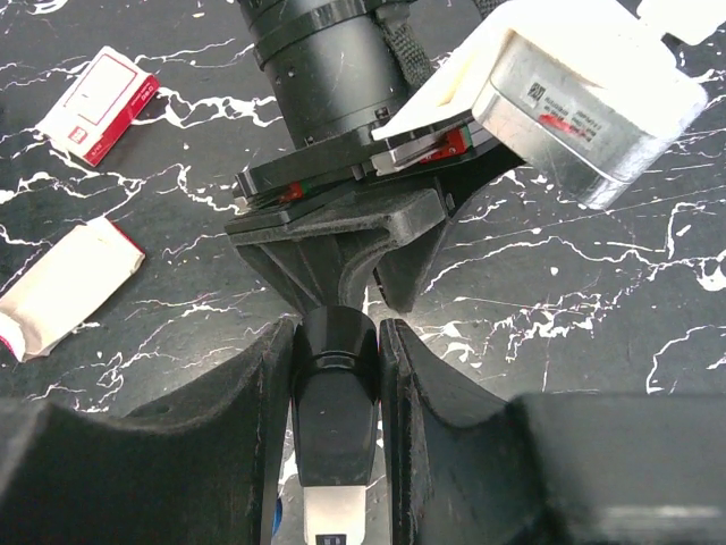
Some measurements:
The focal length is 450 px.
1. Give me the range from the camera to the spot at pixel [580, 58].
Roughly 8.9 centimeters from the viewpoint.
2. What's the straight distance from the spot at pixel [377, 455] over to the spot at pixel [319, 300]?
Somewhere around 11.0 centimeters.
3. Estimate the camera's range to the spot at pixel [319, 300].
19.1 centimeters or so.
